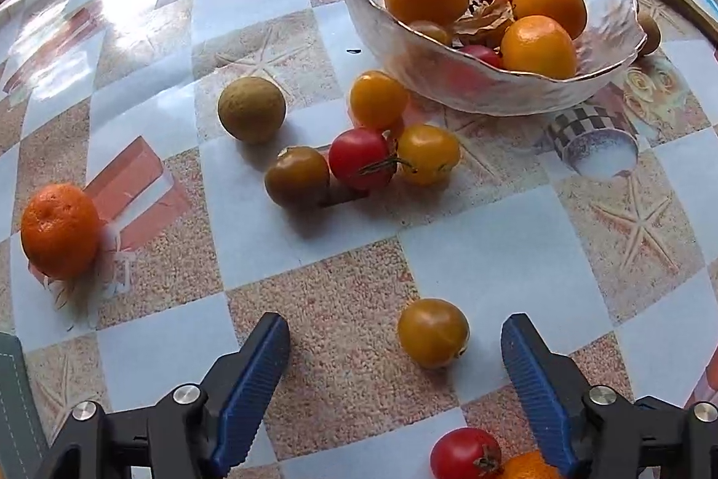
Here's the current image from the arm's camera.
[request] Quick one: the yellow tomato at (427, 150) narrower than 10 millimetres? True or false?
[reply] false
[request] Work out the camera-relative left/right, up/down and forward/back move that takes the yellow tomato at (427, 150) to the spot where the red tomato at (464, 461) is.
[reply] right 10 millimetres / down 96 millimetres / back 29 millimetres
